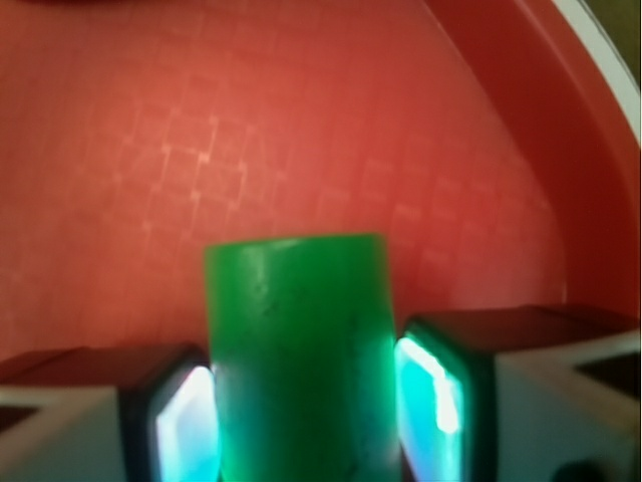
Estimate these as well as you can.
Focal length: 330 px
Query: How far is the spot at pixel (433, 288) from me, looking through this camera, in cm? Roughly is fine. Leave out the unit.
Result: 8
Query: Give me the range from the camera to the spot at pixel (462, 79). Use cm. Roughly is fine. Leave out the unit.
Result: 9
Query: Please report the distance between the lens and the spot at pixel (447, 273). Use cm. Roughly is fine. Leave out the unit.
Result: 8
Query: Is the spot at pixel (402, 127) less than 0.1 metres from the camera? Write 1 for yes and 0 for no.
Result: 1
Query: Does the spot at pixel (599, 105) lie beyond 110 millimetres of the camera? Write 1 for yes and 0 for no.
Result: 0
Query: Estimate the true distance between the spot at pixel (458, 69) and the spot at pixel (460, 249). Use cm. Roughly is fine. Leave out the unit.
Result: 5
